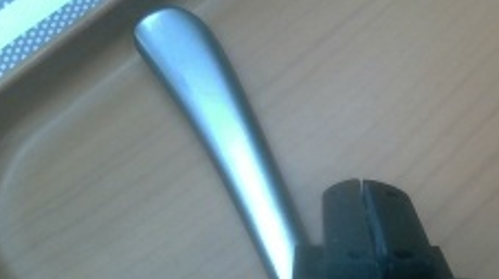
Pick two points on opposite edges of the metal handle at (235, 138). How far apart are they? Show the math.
True size ≈ 1.4 cm
Edge pixels: (209, 153), (258, 125)
Size in pixels = √((258 − 209)² + (153 − 125)²) = 56 px
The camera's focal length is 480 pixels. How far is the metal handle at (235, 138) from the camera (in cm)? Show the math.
Distance = focal length × true size / size in pixels = 480 × 1.4 / 56 = 12.0 cm
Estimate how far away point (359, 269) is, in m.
0.077
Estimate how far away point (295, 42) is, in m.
0.127
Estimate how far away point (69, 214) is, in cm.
11.5
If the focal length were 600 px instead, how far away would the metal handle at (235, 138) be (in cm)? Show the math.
Distance = focal length × true size / size in pixels = 600 × 1.4 / 56 = 15.0 cm
